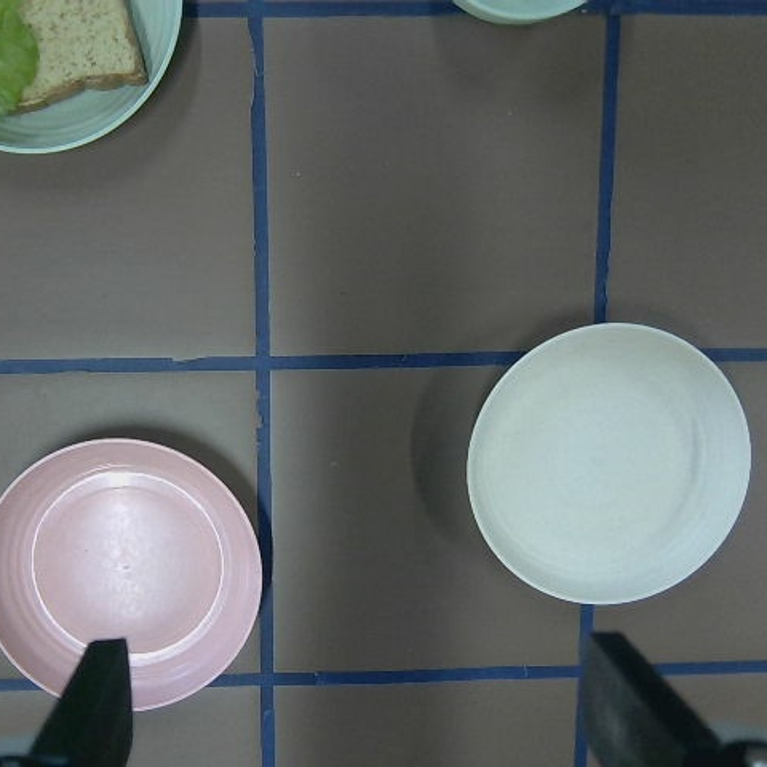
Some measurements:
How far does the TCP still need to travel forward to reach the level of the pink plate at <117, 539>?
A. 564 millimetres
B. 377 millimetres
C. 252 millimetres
B
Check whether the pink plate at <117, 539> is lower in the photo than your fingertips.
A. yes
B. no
B
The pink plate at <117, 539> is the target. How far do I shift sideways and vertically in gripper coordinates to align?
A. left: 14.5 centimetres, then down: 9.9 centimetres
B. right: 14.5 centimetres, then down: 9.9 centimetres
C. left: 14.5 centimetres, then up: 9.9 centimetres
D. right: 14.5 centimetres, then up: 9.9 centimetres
A
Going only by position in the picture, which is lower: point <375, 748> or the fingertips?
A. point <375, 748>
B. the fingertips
A
